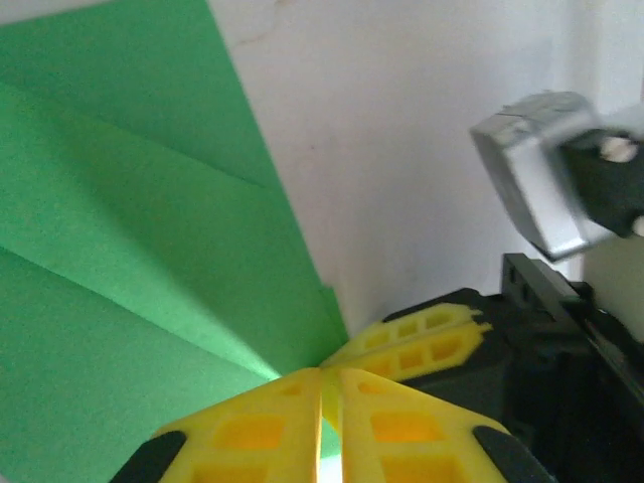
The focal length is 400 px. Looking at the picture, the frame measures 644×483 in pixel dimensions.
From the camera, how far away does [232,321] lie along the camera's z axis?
120 millimetres

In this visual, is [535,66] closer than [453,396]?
No

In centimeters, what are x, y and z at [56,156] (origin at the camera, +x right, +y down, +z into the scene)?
(-5.8, -1.8, 8.5)

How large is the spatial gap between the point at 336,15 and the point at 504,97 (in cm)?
13.5

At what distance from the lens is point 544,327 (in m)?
0.116

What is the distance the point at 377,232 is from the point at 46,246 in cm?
11.5

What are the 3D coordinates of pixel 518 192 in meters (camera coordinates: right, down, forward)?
(0.054, -0.013, 0.109)

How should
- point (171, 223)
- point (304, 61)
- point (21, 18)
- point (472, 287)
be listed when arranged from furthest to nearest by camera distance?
point (472, 287) > point (304, 61) > point (171, 223) > point (21, 18)

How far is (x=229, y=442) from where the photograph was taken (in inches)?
2.52

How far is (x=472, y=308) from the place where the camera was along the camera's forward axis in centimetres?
13.9

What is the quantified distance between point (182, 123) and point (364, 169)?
7.3 centimetres

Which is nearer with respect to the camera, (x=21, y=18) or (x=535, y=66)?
(x=21, y=18)

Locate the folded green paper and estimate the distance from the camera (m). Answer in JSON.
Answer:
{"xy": [131, 252], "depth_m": 0.098}

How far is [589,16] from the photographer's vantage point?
0.304 meters

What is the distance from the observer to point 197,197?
0.108 m

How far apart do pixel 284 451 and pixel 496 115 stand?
114mm

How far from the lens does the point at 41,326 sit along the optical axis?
0.087m

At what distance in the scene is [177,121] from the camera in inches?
4.06
